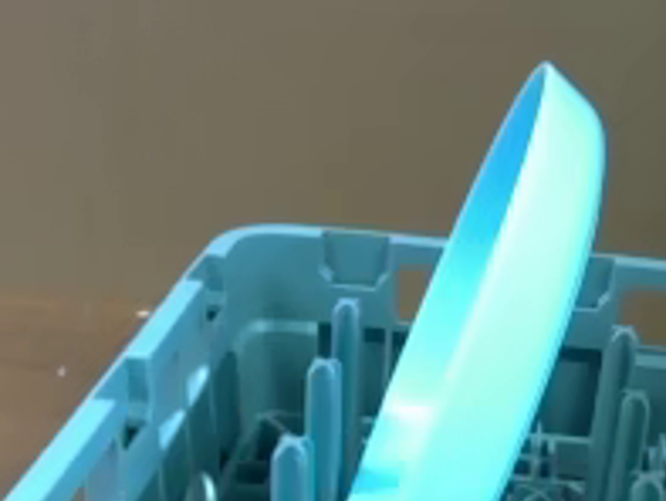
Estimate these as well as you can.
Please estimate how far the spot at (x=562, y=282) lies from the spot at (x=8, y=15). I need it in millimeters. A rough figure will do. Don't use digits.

four hundred fifty millimetres

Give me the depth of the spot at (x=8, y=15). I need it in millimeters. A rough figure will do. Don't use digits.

six hundred ten millimetres

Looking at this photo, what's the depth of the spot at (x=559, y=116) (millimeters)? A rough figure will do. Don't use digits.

two hundred fifty-six millimetres

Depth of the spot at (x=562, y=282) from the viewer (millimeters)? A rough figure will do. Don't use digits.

two hundred thirty-five millimetres

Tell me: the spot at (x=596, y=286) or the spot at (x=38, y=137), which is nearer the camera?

the spot at (x=596, y=286)

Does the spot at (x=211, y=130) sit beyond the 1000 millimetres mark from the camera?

nope

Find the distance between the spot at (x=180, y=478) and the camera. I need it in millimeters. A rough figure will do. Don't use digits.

four hundred millimetres

